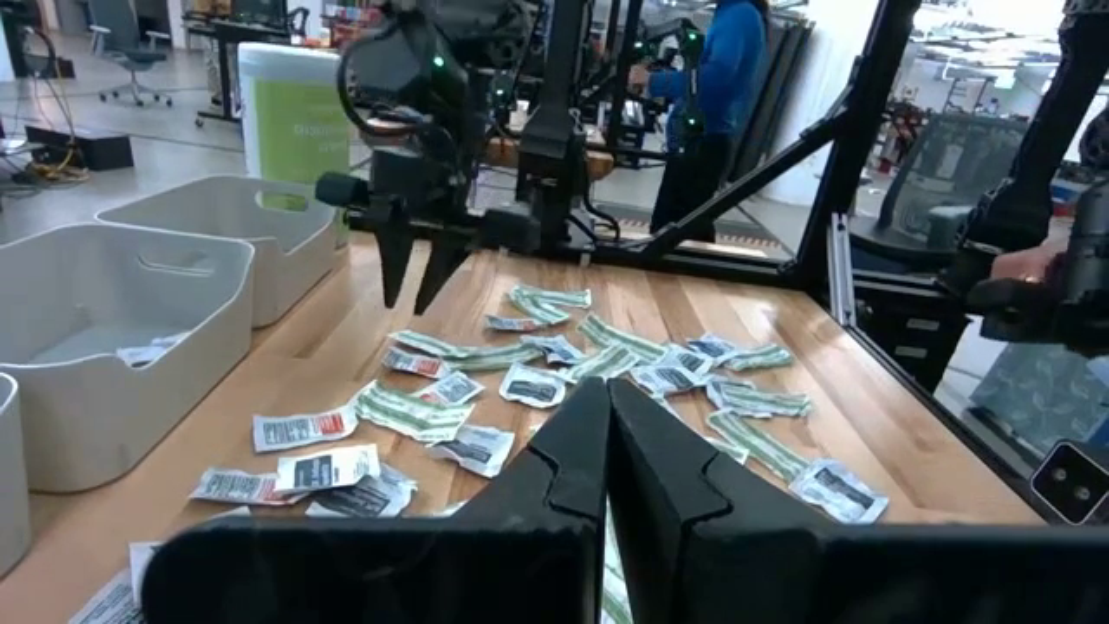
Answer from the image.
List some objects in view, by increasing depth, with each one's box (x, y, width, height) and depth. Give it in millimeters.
1. small white packet: [128, 541, 35, 64]; 260 mm
2. small white packet: [191, 468, 112, 38]; 308 mm
3. small white packet: [305, 463, 113, 55]; 317 mm
4. small white packet: [276, 444, 105, 50]; 329 mm
5. small white packet: [253, 406, 106, 46]; 361 mm
6. small white packet: [428, 425, 87, 53]; 366 mm
7. small white packet: [788, 459, 101, 66]; 384 mm
8. small white packet: [411, 371, 74, 36]; 430 mm
9. small white packet: [499, 362, 68, 47]; 445 mm
10. small white packet: [383, 347, 68, 33]; 455 mm
11. small white packet: [631, 366, 73, 29]; 483 mm
12. small white packet: [520, 335, 66, 31]; 511 mm
13. small white packet: [653, 345, 61, 33]; 520 mm
14. small white packet: [485, 315, 61, 18]; 541 mm
15. small white packet: [688, 333, 54, 33]; 555 mm
16. white green container: [237, 43, 115, 167]; 595 mm

